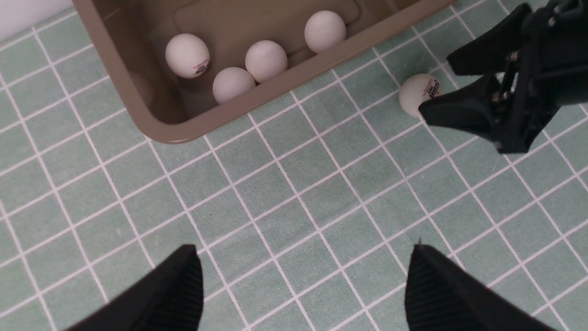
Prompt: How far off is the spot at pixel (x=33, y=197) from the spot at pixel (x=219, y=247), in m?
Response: 0.181 metres

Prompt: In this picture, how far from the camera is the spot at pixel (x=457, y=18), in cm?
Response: 43.8 centimetres

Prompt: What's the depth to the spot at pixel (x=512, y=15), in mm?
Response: 322 millimetres

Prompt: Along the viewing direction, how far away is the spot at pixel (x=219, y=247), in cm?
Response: 37.8 centimetres

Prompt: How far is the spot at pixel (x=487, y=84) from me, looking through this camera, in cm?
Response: 31.1 centimetres

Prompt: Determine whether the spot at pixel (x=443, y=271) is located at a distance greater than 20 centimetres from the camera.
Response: no

